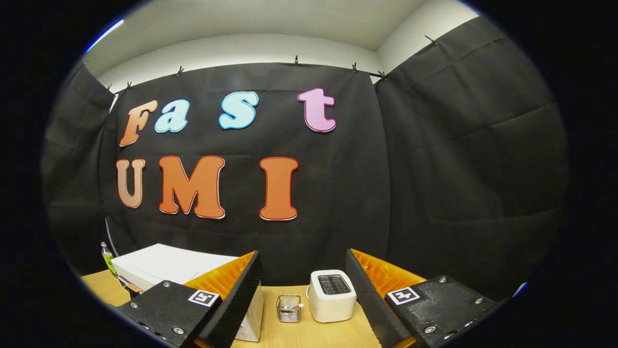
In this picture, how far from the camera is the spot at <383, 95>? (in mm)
approx. 971 mm
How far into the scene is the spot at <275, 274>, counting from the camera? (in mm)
approx. 684 mm
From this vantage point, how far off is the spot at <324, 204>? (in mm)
approx. 774 mm
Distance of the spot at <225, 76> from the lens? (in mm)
approx. 777 mm
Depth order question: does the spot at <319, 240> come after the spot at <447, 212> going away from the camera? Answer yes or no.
yes
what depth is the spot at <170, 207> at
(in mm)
approx. 635 mm
